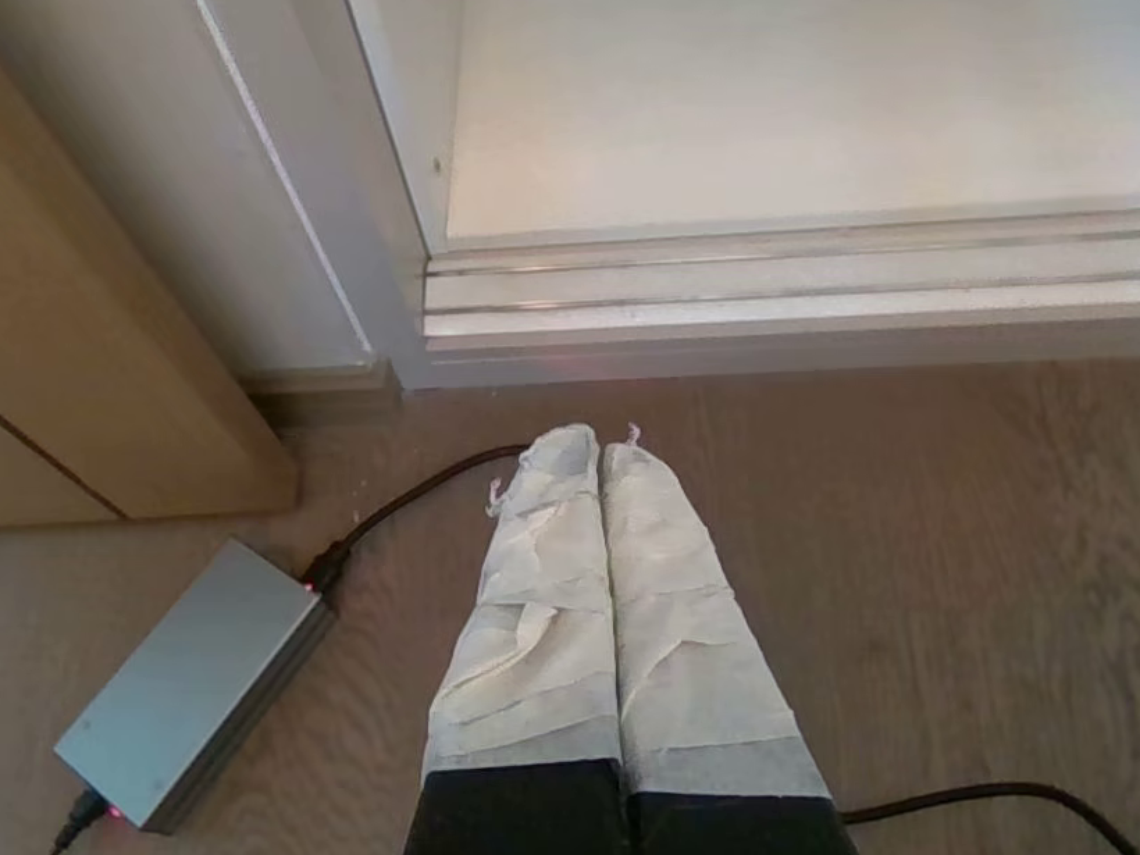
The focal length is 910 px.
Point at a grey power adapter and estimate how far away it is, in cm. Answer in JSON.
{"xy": [191, 704], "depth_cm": 67.8}
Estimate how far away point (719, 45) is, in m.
0.874
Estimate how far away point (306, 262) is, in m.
0.656
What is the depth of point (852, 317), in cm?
74.8
